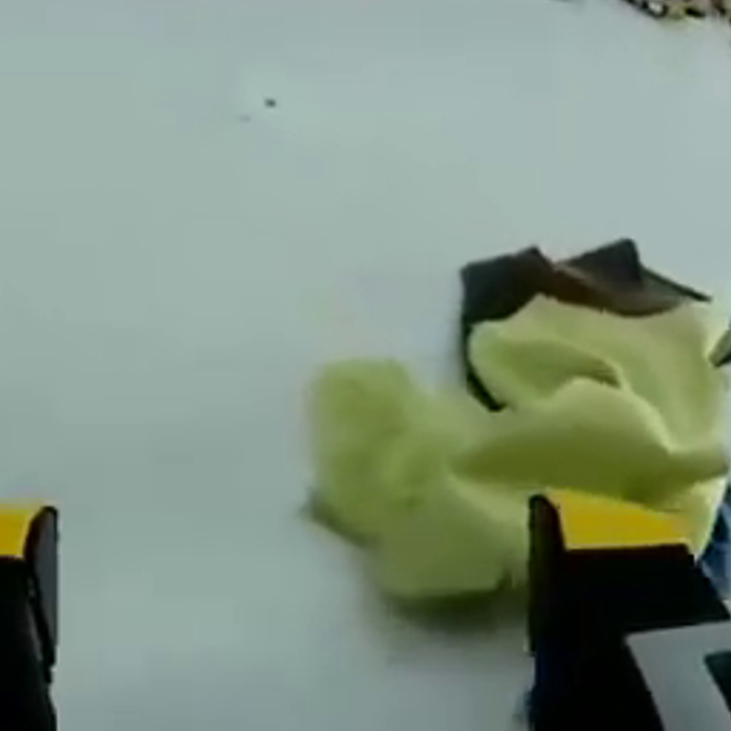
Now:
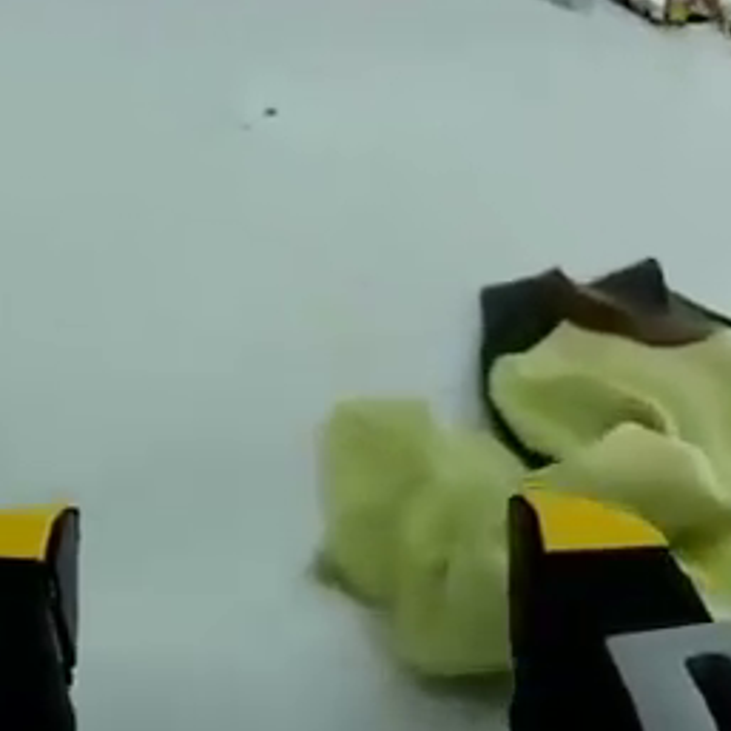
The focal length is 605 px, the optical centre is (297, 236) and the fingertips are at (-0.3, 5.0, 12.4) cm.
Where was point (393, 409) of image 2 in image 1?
[373, 369]
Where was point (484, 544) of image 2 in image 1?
[451, 483]
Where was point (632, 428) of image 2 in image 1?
[587, 382]
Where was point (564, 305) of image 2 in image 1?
[540, 280]
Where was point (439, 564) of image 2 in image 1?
[411, 500]
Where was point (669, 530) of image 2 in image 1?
[625, 482]
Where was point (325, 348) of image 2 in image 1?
[316, 318]
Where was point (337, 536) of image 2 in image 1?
[326, 481]
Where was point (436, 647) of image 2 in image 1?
[414, 576]
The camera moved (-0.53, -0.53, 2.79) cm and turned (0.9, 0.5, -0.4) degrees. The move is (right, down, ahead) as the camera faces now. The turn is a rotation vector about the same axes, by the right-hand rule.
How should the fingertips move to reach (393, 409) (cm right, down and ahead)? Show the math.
Same point in image 1: (373, 369)
Lens distortion: too large to triangulate
Depth ≈ 24.0 cm
Right of the camera ≈ 4.0 cm
Down from the camera ≈ 7.1 cm
From the fingertips = (right, down, depth) − fingertips = (4.0, 7.1, 24.0) − (-0.3, 5.0, 12.4) = (4.3, 2.1, 11.6) cm
Is that point where the fingertips would close? no
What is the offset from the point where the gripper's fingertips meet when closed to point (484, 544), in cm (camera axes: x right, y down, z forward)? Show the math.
Same point in image 1: (451, 483)
Lens distortion: too large to triangulate
Depth ≈ 13.9 cm
Right of the camera ≈ 4.9 cm
Down from the camera ≈ 8.1 cm
From the fingertips = (right, down, depth) − fingertips = (4.9, 8.1, 13.9) − (-0.3, 5.0, 12.4) = (5.2, 3.1, 1.5) cm
Is that point where the fingertips would close? no
